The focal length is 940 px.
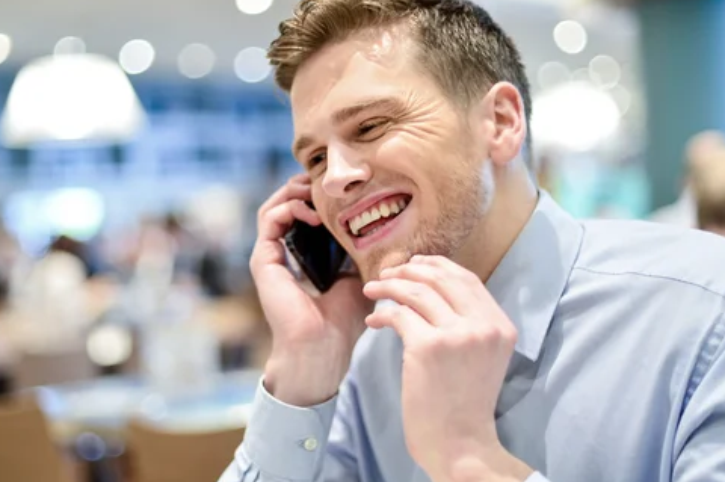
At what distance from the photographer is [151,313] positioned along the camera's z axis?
583cm

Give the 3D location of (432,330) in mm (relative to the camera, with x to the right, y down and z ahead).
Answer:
(72, 92, 975)

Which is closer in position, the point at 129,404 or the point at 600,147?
the point at 129,404

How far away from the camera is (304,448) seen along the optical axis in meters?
1.22

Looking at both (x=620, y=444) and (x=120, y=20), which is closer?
(x=620, y=444)

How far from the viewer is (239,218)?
13869 mm

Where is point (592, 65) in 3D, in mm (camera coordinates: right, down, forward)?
(3549, -2703, 14605)

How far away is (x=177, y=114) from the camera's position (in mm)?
14009

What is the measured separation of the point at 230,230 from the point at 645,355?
1250 centimetres

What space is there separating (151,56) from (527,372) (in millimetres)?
10999

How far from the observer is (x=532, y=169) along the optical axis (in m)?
1.36

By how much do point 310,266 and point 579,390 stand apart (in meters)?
0.46

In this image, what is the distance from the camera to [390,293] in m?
1.04

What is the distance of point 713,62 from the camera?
4.67 metres

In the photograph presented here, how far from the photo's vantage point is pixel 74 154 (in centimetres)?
1267

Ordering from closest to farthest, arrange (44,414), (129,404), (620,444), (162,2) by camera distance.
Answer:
1. (620,444)
2. (44,414)
3. (129,404)
4. (162,2)

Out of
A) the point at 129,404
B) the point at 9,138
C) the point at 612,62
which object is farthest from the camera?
the point at 612,62

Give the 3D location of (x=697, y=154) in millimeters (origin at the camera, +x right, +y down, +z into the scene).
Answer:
(1017, -262, 2895)

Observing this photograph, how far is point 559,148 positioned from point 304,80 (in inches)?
360

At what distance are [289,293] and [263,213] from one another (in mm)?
193

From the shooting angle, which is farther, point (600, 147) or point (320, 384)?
point (600, 147)

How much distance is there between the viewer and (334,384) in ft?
4.21

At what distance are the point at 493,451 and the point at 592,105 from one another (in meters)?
7.35
